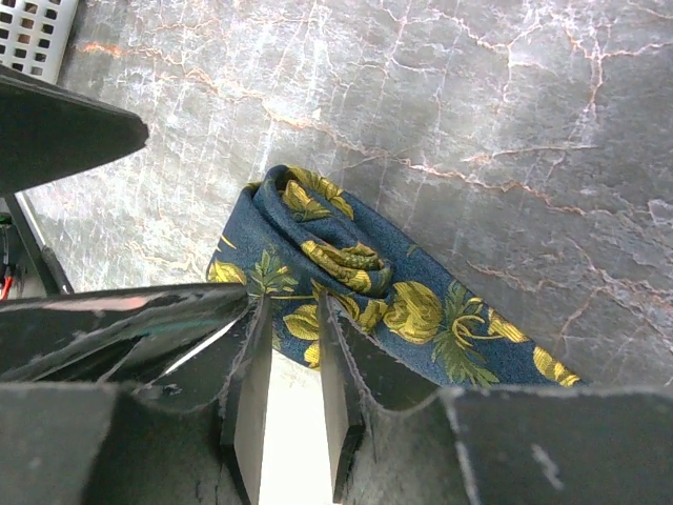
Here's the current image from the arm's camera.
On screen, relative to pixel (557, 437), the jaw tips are higher.
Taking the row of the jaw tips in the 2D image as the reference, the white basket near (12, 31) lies above it.
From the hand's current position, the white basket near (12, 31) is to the left.
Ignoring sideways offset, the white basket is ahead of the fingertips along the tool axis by 21.8 centimeters.
